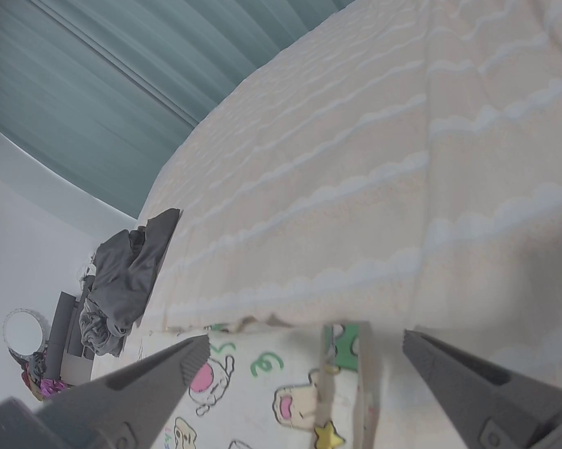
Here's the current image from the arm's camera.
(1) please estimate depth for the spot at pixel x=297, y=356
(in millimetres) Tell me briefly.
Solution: About 104 millimeters from the camera.
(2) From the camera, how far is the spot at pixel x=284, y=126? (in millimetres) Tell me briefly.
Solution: Close to 326 millimeters.
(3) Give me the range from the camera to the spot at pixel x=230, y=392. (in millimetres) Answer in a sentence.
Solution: The spot at pixel x=230, y=392 sits about 114 millimeters away.
